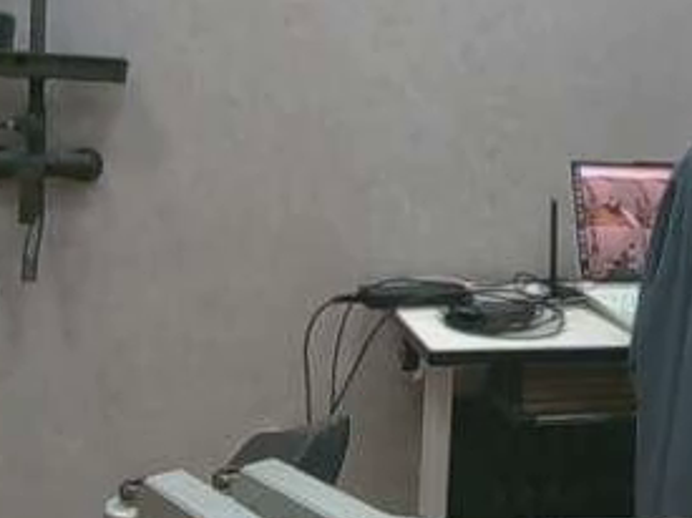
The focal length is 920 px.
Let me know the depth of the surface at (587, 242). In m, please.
around 1.659 meters

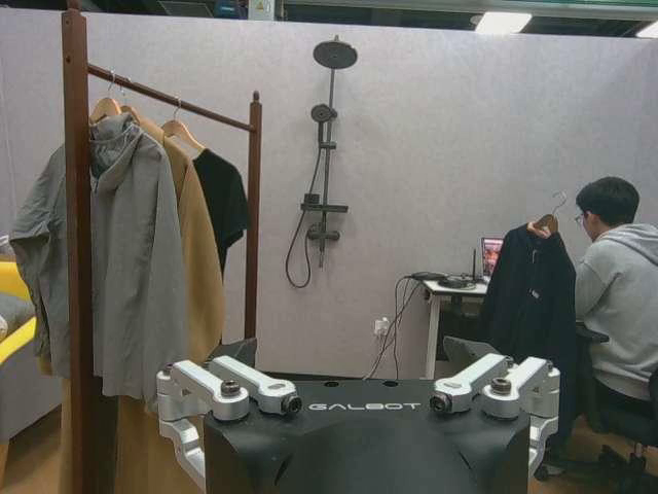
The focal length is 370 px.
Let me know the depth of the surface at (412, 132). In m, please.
around 2.291 meters

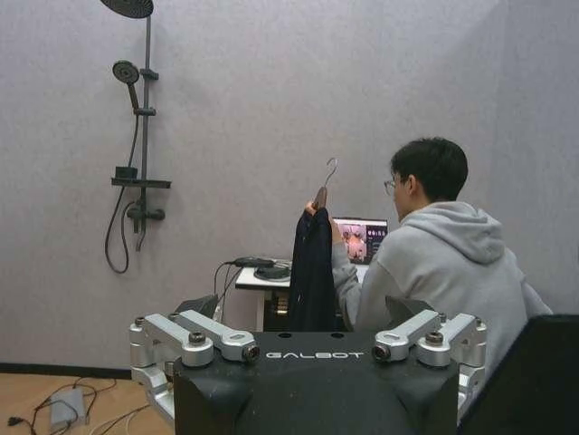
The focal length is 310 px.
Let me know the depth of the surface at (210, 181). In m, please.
around 1.743 meters

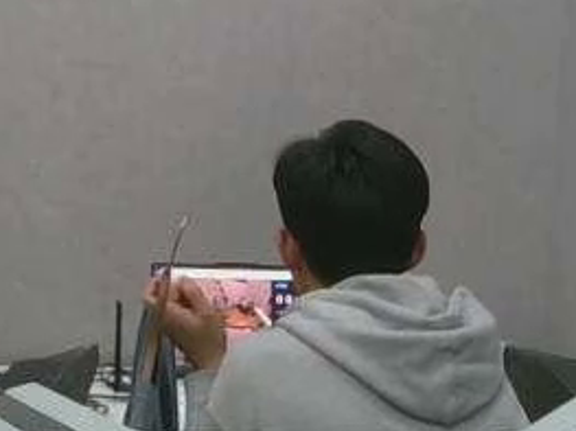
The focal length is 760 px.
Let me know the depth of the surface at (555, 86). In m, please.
around 1.896 meters

